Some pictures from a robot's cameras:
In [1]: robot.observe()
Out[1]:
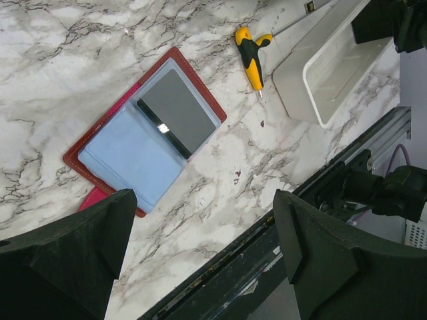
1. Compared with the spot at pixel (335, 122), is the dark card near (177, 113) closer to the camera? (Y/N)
Y.
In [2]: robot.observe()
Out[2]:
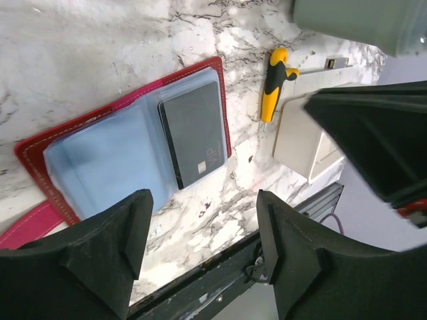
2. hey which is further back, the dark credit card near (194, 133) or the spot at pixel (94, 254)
The dark credit card near (194, 133).
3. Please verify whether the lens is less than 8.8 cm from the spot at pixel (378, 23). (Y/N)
N.
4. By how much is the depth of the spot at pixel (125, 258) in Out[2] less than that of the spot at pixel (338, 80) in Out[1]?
31.4 cm.
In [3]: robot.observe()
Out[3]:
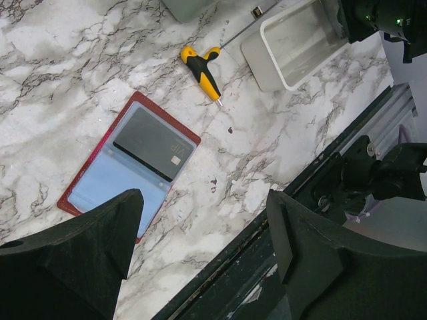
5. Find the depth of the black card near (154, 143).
31.6 cm.
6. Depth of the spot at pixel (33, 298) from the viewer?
6.3 cm.
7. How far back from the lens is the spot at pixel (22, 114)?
26.1 cm.
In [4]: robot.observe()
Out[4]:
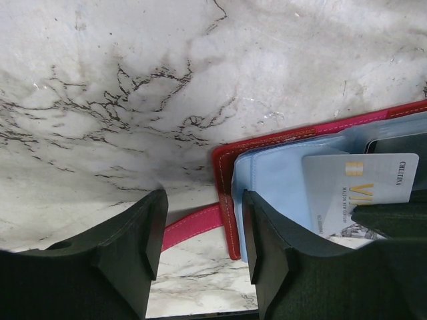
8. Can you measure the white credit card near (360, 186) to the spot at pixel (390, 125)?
3.8 cm.
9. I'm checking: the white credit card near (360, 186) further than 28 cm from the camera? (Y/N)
N.
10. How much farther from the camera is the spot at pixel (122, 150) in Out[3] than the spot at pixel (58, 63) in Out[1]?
8.2 cm.
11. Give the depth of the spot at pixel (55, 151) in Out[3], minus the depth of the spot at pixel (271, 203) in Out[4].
11.7 cm.
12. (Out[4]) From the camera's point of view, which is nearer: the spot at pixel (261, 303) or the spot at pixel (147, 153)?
The spot at pixel (261, 303).
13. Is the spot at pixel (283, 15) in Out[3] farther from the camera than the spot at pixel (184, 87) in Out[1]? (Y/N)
Y.
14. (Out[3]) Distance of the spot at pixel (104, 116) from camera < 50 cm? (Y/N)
Y.
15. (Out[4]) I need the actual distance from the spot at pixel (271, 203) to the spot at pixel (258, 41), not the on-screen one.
9.2 cm.
